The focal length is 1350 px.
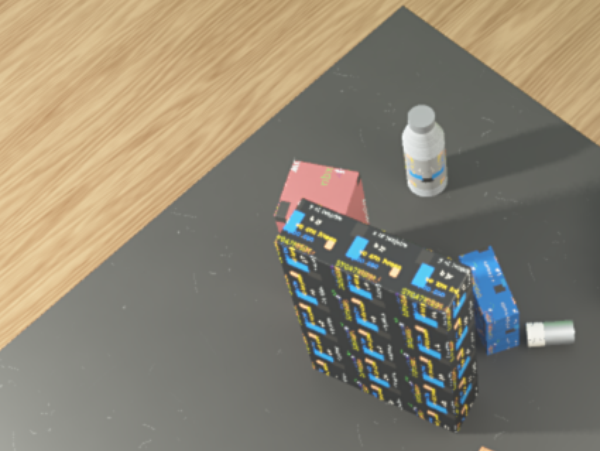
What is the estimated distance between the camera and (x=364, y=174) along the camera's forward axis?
163.6 cm

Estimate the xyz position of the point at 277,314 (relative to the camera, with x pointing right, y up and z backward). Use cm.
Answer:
(-2.6, -10.2, -155.6)

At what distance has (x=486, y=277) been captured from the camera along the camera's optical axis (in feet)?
4.76

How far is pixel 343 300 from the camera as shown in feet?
4.27

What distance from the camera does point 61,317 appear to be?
1.59m

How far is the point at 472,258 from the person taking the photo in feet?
4.81

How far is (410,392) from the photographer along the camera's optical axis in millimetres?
1418

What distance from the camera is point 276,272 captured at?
1.58 metres

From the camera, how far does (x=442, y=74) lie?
5.563ft

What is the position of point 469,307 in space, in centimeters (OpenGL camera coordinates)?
(16.1, -7.8, -128.0)
